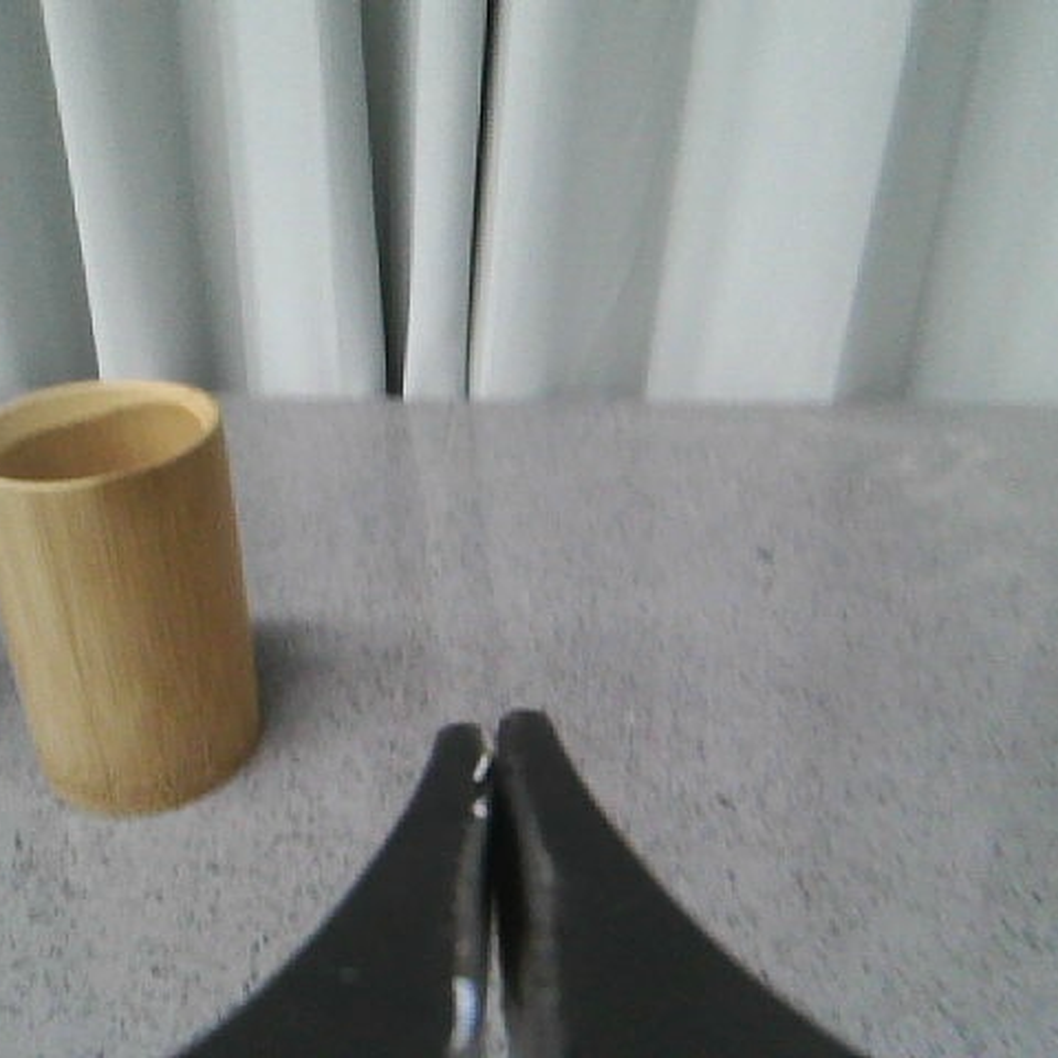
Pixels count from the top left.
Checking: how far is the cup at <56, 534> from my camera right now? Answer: I'd estimate 32.0 cm.
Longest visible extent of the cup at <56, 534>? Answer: About 14.9 cm.
